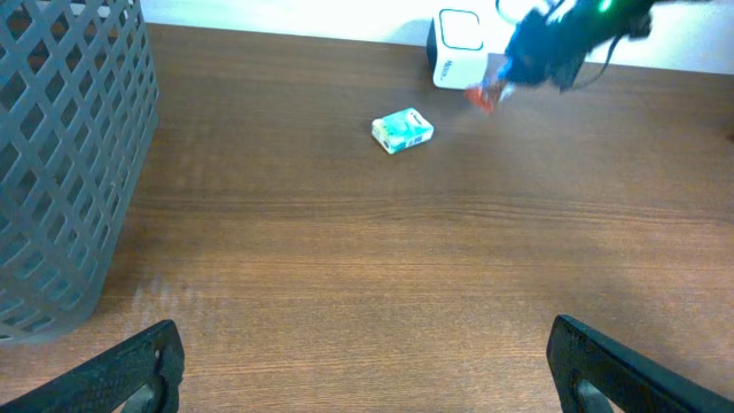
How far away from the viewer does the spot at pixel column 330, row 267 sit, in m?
0.410 metres.
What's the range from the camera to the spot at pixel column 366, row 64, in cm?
66.3 centimetres.
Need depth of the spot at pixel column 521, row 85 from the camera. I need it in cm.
54.3 centimetres.
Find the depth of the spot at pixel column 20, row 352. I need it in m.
0.318 metres.
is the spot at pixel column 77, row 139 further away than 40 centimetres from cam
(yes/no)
No.
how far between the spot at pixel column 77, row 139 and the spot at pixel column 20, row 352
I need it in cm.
19.6 centimetres.
